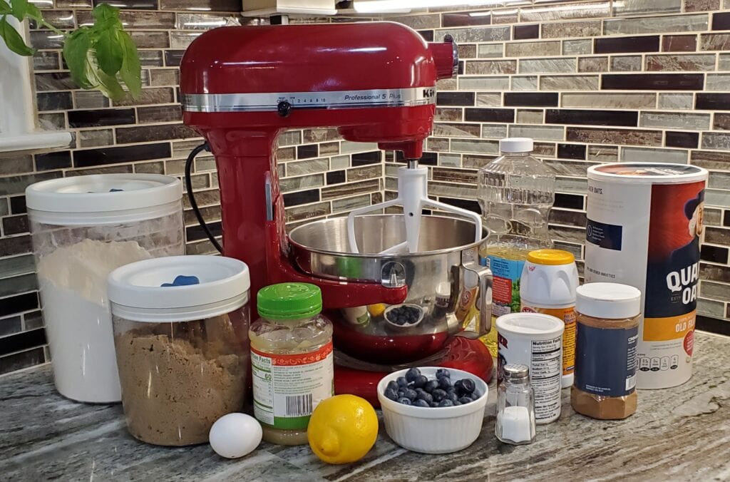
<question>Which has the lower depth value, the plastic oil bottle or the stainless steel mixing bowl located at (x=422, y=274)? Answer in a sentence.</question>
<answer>It looks like the stainless steel mixing bowl is nearer.</answer>
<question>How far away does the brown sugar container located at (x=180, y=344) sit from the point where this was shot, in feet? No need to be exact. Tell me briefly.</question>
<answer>About 4 feet from the camera.</answer>
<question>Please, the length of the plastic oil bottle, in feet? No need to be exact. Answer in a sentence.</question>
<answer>It measures roughly 1 foot.</answer>
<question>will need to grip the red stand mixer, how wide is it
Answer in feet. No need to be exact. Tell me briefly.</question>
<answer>1 foot, roughly.</answer>
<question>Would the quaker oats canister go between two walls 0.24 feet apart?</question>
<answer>no</answer>
